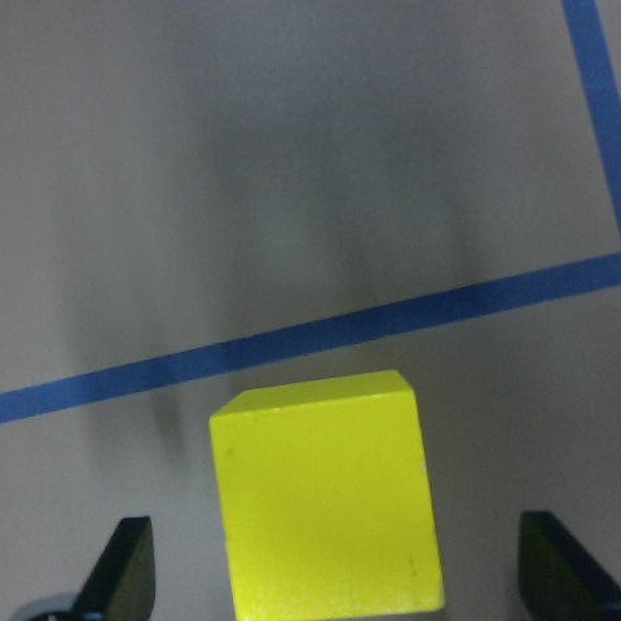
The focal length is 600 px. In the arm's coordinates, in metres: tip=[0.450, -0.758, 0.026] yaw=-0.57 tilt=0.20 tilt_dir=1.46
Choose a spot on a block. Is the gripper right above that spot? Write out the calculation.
Block: at (321, 459)
Going straight down, the gripper lands at: (332, 527)
Offset right in the picture ≈ -0.001 m
Offset up in the picture ≈ 0.022 m
Picture right, in the arm's axes = (cos(yaw), sin(yaw)) = (cos(-0.57), sin(-0.57)) = (0.842, -0.540)
Picture up, in the arm's axes = (-sin(yaw), cos(yaw)) = (0.540, 0.842)
Move = offset right × picture right + offset up × picture up = -0.001 × (0.842, -0.540) + 0.022 × (0.540, 0.842) = (0.011, 0.019) m
Goal = tip + move = (0.450, -0.758) + (0.011, 0.019) = (0.461, -0.739) m
Length of the move = √(0.011² + 0.019²) = 0.022 m
Lined up (within 0.02 m)? 0.022 ≥ 0.02, so no
